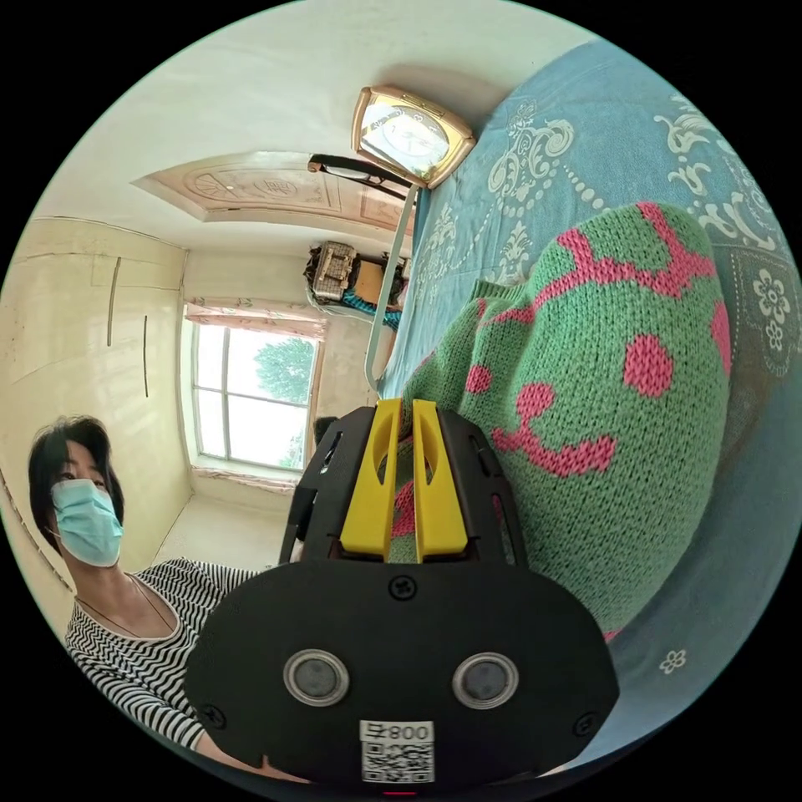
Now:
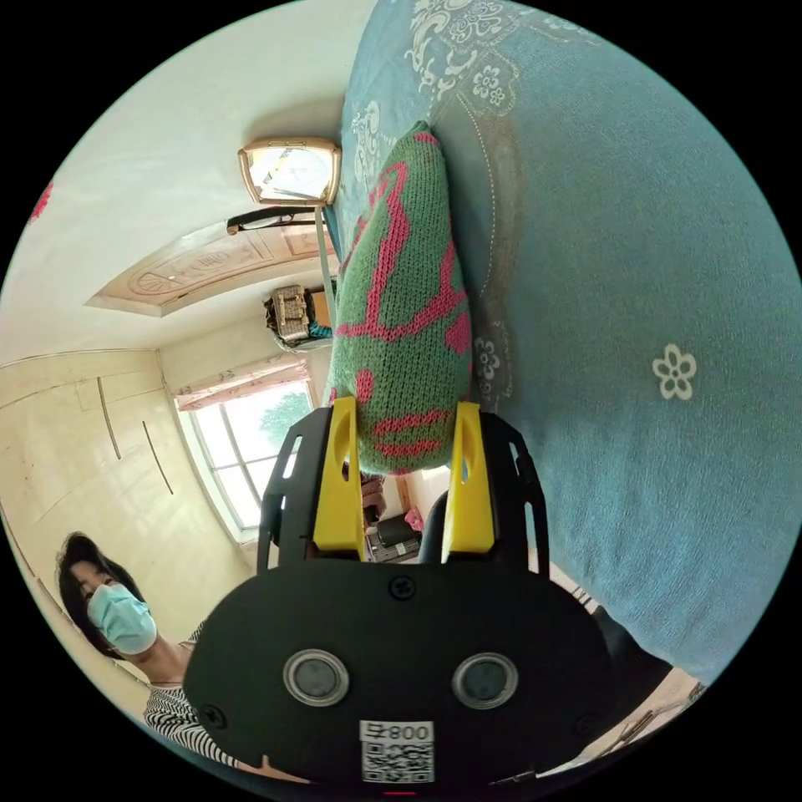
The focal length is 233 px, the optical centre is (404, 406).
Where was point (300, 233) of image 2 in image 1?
[380, 200]
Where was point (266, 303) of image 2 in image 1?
[312, 250]
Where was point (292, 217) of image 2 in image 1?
[382, 182]
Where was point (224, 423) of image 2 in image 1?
[223, 347]
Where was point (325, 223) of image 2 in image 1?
[415, 204]
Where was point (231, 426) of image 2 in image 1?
[229, 353]
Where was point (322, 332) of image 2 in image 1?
[354, 303]
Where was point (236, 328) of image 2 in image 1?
[273, 261]
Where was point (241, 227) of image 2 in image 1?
[323, 168]
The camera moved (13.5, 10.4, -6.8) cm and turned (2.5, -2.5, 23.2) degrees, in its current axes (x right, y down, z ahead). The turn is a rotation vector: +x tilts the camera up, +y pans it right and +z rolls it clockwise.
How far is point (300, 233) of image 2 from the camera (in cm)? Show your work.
Match in image 1: (380, 200)
Lens distortion: too large to triangulate
Estimated depth ≈ 142.6 cm
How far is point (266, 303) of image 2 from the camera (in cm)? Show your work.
Match in image 1: (312, 250)
Lens distortion: too large to triangulate
Estimated depth ≈ 236.7 cm
